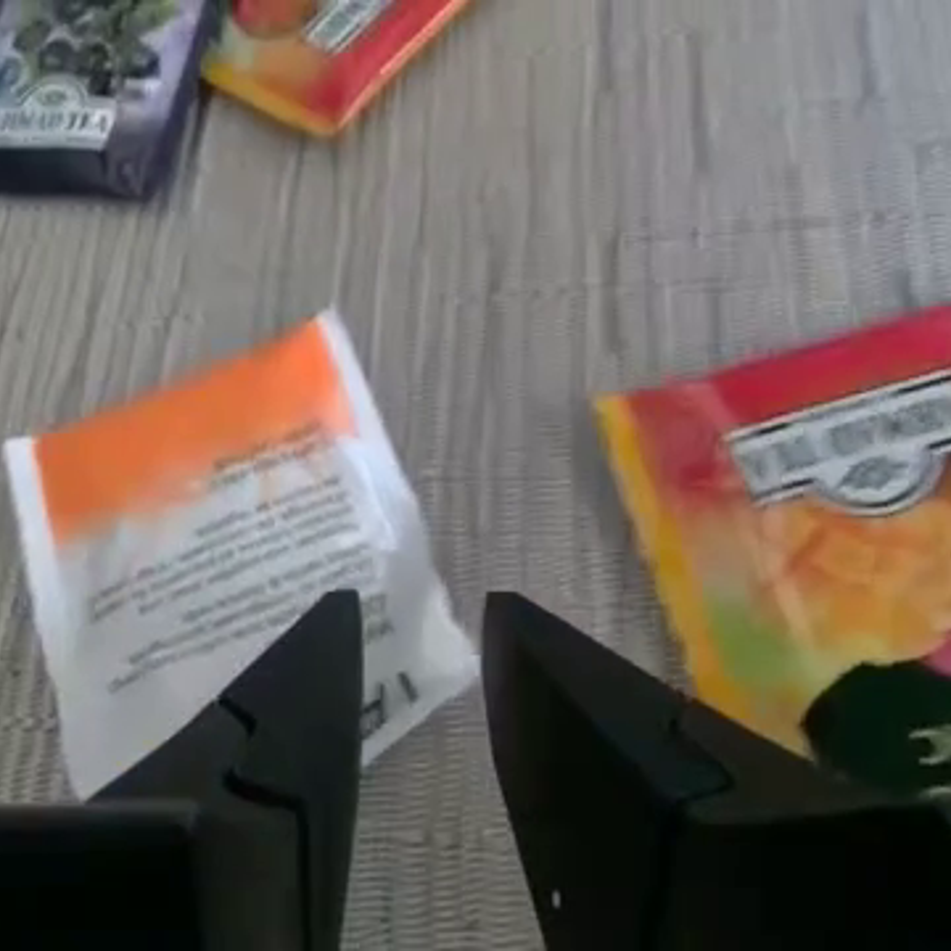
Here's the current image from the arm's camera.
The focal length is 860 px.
Input: What's the vertical misalignment between the gripper heading and the mango-print sachet seen at (867, 516), seen in the wrist cam in centimetres?
Output: up by 0.8 cm
Input: fingertips to the white-and-orange sachet seen at (223, 540), forward component along the tool axis only in centimetres?
Output: 3.4 cm
Input: Follow the gripper's pointing line: does it get within 5 cm of the white-and-orange sachet seen at (223, 540)?
Output: yes
Input: Test item: indicate whether the mango-print sachet seen at (867, 516) is located left or right of the gripper.
Output: right
